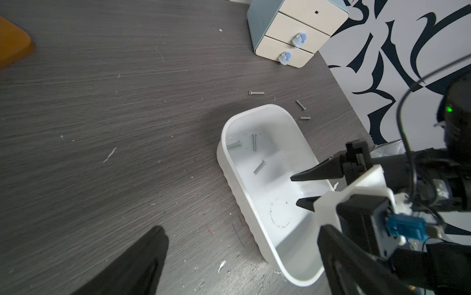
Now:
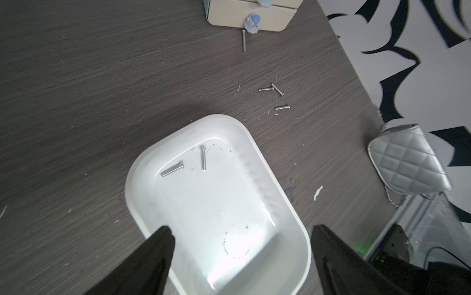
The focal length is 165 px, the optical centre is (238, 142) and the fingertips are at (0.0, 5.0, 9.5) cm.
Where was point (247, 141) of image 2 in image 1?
[292, 128]
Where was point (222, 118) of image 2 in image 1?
[276, 108]
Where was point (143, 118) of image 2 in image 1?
[212, 105]
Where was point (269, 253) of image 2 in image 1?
[304, 228]
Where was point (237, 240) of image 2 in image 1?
[280, 211]
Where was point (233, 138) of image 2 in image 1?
[279, 127]
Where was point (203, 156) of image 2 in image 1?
[253, 140]
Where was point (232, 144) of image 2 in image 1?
[275, 135]
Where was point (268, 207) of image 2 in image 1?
[302, 190]
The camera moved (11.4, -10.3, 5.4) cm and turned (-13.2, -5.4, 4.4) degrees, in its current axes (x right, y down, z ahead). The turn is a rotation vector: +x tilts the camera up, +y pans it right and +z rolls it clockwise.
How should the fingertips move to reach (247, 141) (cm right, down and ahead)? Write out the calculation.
Same point in image 1: (292, 128)
Lens distortion: small
Without the rotation = (292, 128) rotated by (13.2, 5.4, -4.4) degrees = (310, 82)
Disparity in x = 310 - 247 = 63 px
Pixels from centre = 310 - 238 = 72 px
Depth = (focal length × move right - pixels from centre × move ahead) / disparity = (165 × 11.4 - 72 × 5.4) / 63 = (1881 - 388.8) / 63 = 1492.2 / 63 = 23.7 cm
Right of the camera = (x - centre x) × depth / focal length = (247 - 238) × 23.7 / 165 = 1.3 cm
Down from the camera = (y - centre y) × depth / focal length = (141 - 142) × 23.7 / 165 = -0.1 cm
From the fingertips = (right, down, depth) - fingertips = (1.3, -0.1, 23.7) - (0.0, 5.0, 9.5) = (1.3, -5.1, 14.2) cm
Between the fingers? no
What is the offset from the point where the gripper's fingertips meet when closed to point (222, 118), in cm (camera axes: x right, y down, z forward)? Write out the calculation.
Same point in image 1: (276, 108)
Lens distortion: small
Without the rotation = (276, 108) rotated by (13.2, 5.4, -4.4) degrees = (292, 60)
Disparity in x = 292 - 222 = 70 px
Pixels from centre = 292 - 238 = 54 px
Depth = (focal length × move right - pixels from centre × move ahead) / disparity = (165 × 11.4 - 54 × 5.4) / 70 = (1881 - 291.6) / 70 = 1589.4 / 70 = 22.7 cm
Right of the camera = (x - centre x) × depth / focal length = (222 - 238) × 22.7 / 165 = -2.2 cm
Down from the camera = (y - centre y) × depth / focal length = (118 - 142) × 22.7 / 165 = -3.3 cm
From the fingertips = (right, down, depth) - fingertips = (-2.2, -3.3, 22.7) - (0.0, 5.0, 9.5) = (-2.2, -8.3, 13.2) cm
Between the fingers? no
